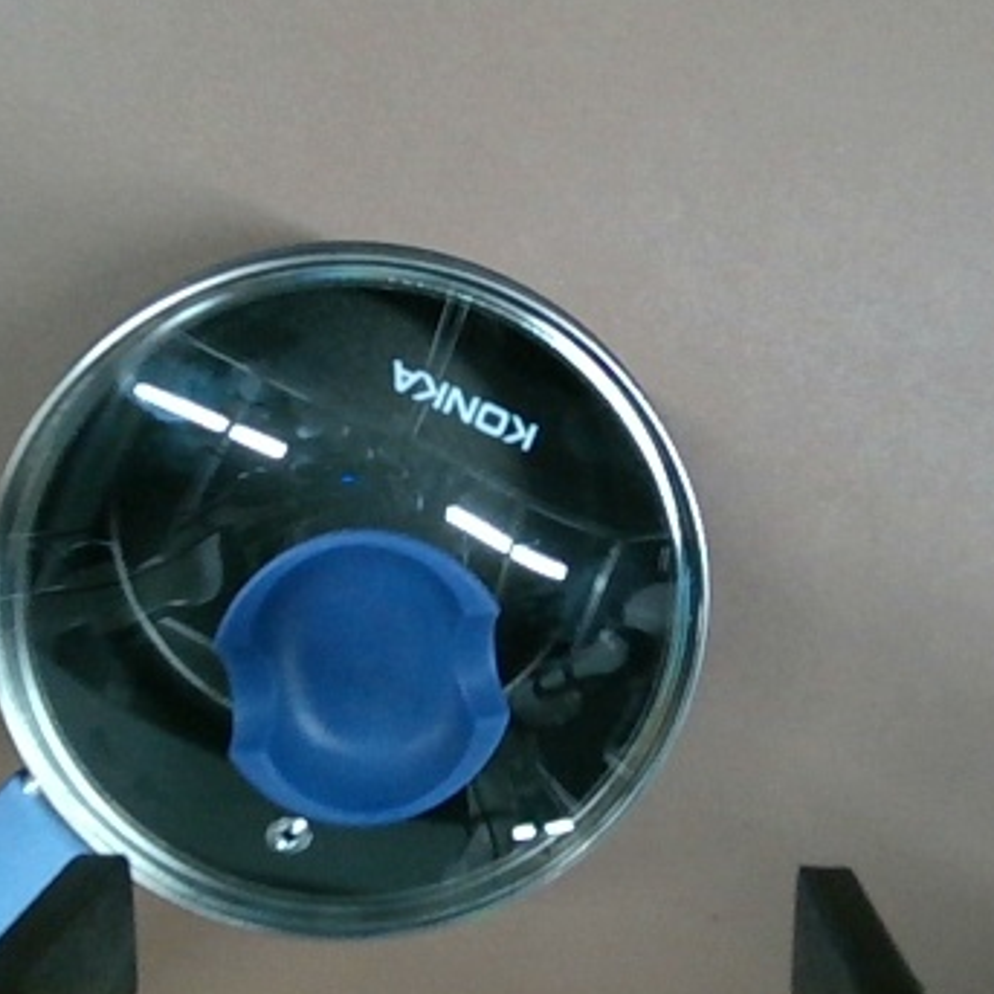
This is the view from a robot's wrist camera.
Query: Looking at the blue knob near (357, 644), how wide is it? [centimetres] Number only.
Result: 5.3
